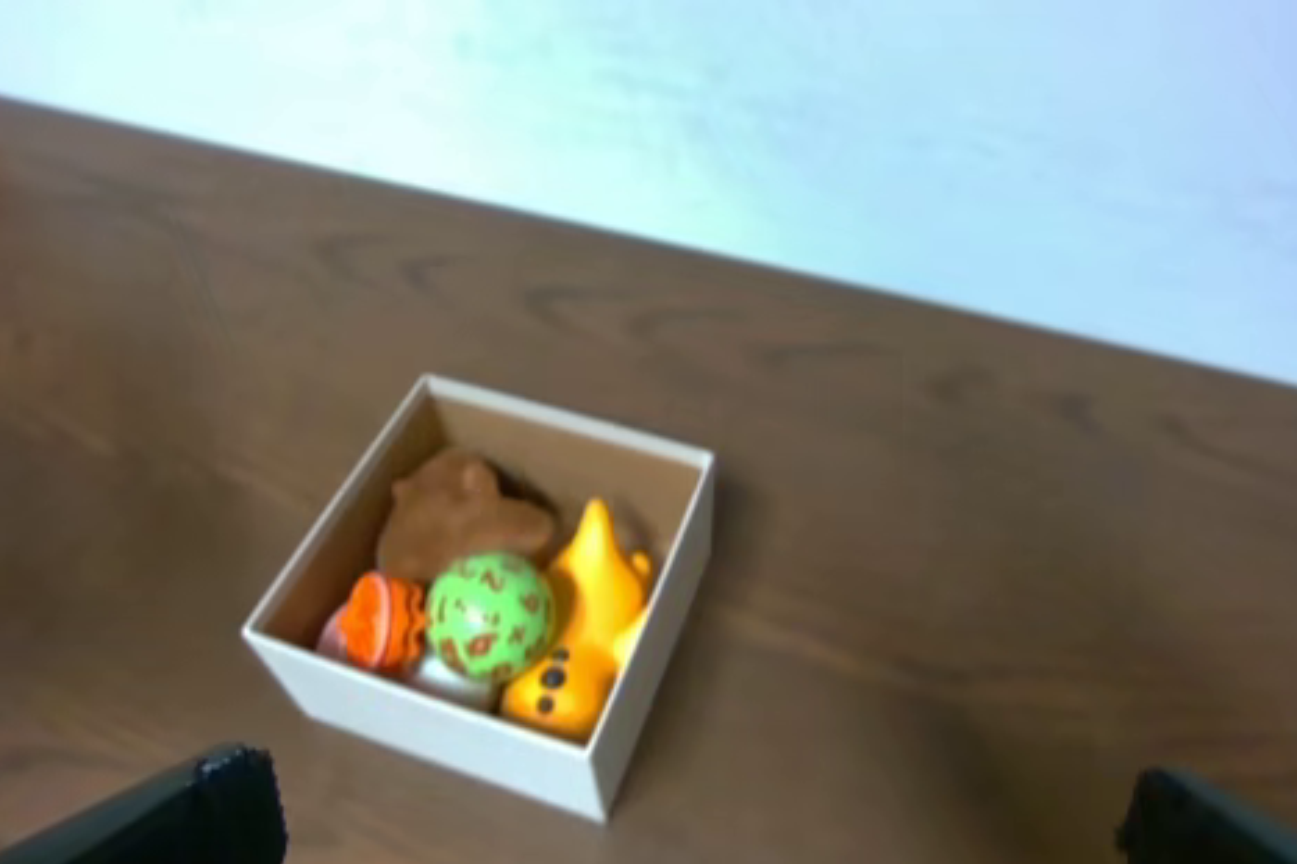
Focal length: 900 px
- Regarding the picture, is the box at (581,457) down or up from the green ball?
- up
- Please say whether the green ball is too wide for gripper fingers that open to 3 cm.
- yes
